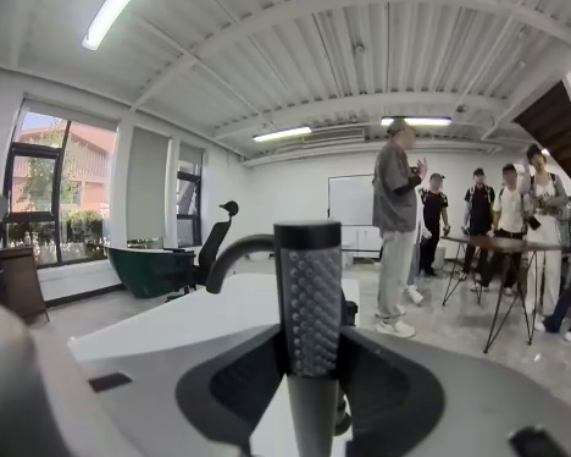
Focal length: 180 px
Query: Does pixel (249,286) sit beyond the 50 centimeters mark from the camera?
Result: yep
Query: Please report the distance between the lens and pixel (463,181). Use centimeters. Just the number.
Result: 279.1
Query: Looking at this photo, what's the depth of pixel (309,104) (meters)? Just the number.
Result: 2.737
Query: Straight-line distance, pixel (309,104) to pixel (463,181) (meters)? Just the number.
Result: 3.557
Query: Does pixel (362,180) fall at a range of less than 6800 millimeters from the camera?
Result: yep
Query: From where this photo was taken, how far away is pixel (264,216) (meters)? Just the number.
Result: 4.948
